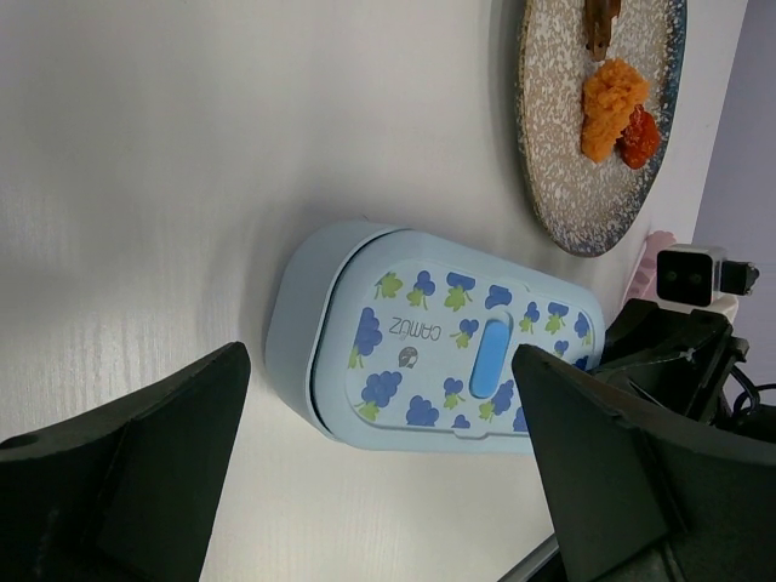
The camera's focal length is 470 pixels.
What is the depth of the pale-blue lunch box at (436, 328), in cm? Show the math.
Actual size ≈ 10.0 cm
Opposite edges: (397, 448), (464, 247)
Size in pixels = sqrt((464 - 397)^2 + (448 - 247)^2) = 212 px
Distance from the camera = focal length * actual size / size in pixels = 470 * 10.0 / 212 = 22.2 cm
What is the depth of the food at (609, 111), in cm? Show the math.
Actual size ≈ 4.0 cm
Opposite edges: (583, 94), (628, 124)
Size in pixels = sqrt((628 - 583)^2 + (124 - 94)^2) = 54 px
Distance from the camera = focal length * actual size / size in pixels = 470 * 4.0 / 54 = 34.8 cm
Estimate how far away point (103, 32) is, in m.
0.153
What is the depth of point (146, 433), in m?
0.085
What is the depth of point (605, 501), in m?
0.091
